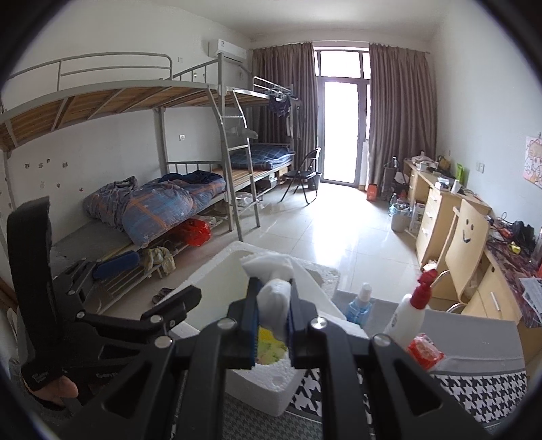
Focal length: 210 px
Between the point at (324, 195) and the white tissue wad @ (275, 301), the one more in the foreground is the white tissue wad @ (275, 301).
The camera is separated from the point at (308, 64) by 2.7 m.
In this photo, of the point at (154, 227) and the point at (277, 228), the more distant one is the point at (277, 228).
